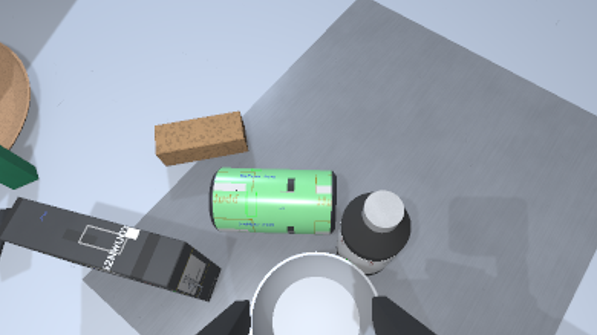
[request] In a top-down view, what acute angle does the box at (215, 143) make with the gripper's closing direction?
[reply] About 10°.
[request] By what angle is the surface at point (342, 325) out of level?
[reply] About 0°.
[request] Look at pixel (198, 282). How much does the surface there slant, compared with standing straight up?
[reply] About 0°.
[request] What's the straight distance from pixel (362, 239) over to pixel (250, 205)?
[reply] About 4 inches.
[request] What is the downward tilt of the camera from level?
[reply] About 63°.
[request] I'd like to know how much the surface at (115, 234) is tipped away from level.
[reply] About 0°.
